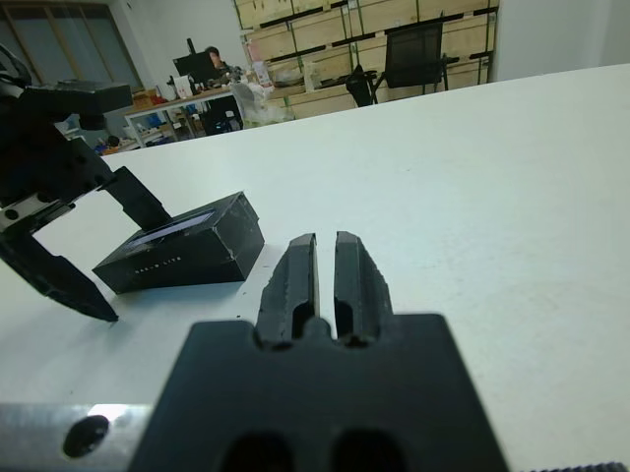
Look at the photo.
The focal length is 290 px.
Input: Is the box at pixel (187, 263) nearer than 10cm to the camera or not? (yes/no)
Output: No
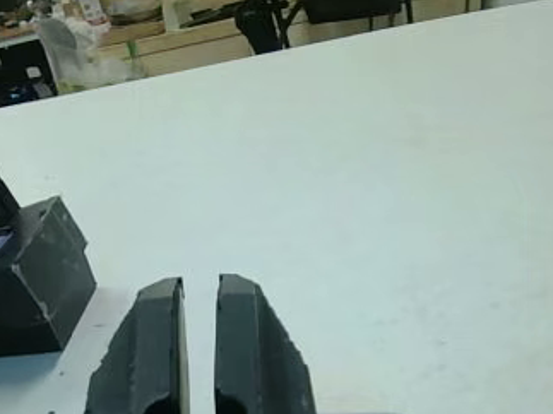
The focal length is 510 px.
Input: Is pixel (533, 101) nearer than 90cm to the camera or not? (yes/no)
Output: Yes
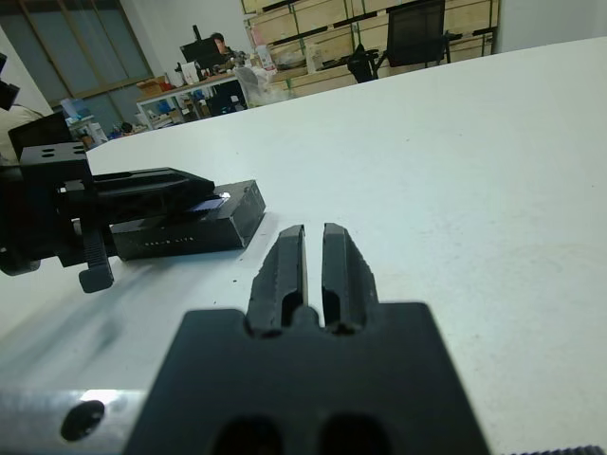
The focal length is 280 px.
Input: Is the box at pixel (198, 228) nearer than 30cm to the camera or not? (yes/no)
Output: Yes
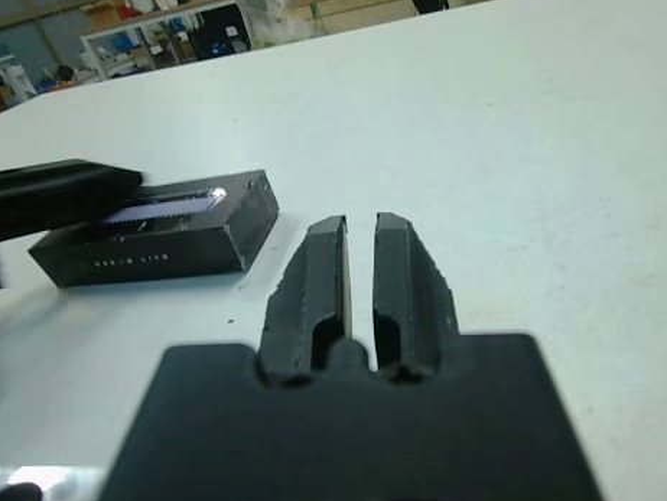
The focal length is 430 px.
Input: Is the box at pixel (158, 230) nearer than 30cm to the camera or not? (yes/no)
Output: Yes
